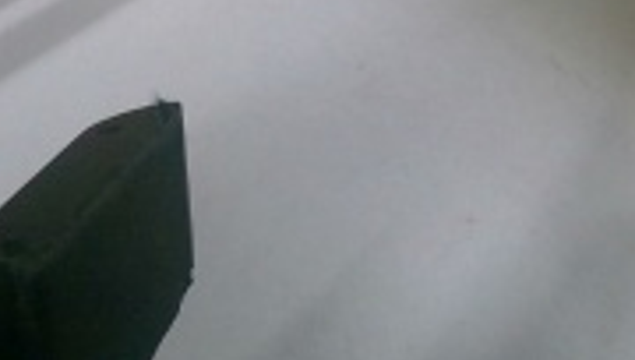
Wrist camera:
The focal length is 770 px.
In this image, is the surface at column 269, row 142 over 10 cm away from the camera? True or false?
true
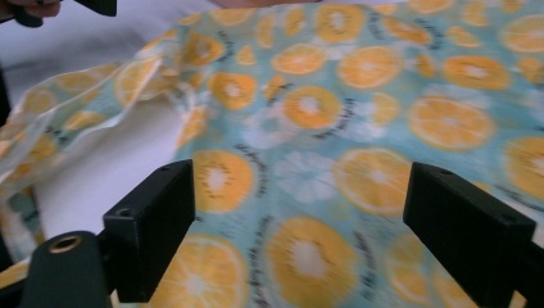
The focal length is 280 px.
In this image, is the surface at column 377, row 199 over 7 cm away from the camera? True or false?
true
